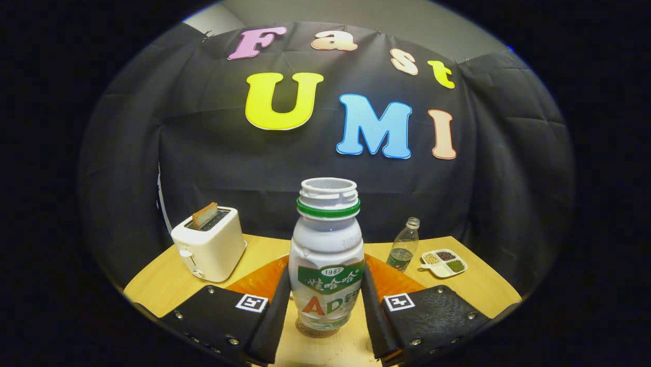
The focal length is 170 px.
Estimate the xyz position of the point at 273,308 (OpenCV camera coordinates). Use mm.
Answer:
(-28, 74, 63)

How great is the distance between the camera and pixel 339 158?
66.4 cm

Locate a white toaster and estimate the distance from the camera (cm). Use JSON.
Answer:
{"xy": [209, 249], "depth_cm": 28.7}

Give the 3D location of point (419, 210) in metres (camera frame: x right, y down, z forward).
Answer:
(0.461, 0.148, 0.737)

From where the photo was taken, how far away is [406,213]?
28.80 inches

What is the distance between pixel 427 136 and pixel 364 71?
0.461 metres

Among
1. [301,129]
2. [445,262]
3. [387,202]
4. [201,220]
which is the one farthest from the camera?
[387,202]

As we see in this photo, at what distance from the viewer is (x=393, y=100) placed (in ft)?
2.112

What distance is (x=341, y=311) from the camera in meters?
0.105

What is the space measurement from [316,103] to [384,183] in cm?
47.5

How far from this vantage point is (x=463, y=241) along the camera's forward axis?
2.366 ft

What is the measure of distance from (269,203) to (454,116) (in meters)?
1.089

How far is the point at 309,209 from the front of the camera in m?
0.096

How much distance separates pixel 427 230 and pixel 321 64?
1.071m

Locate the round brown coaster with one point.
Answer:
[317,329]

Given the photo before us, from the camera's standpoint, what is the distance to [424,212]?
0.742 m

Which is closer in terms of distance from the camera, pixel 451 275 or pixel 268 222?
pixel 451 275

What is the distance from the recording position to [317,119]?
628mm

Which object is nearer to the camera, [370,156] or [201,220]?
[201,220]
